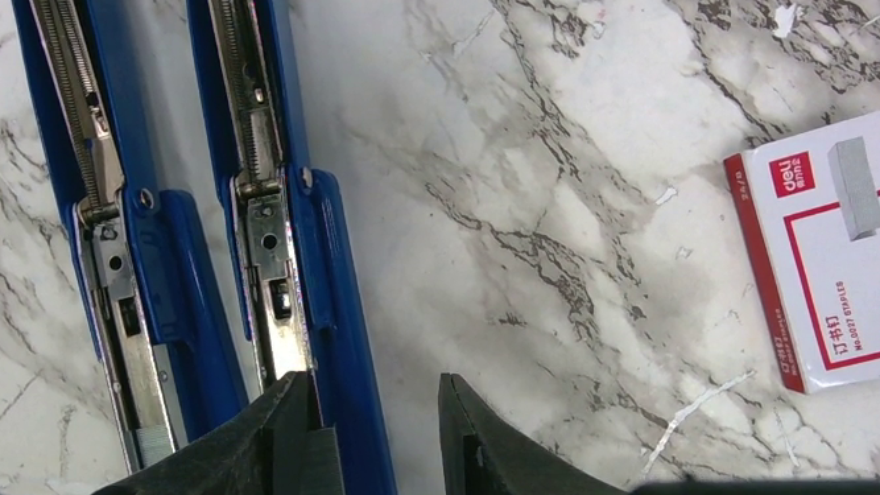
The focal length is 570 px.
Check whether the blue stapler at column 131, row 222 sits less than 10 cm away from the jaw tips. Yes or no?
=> yes
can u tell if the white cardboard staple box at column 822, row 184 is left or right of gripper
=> Right, no doubt.
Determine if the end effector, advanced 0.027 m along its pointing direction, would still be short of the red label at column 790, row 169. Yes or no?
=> yes
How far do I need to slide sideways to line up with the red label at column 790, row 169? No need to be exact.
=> I'd say 11 cm to the right.
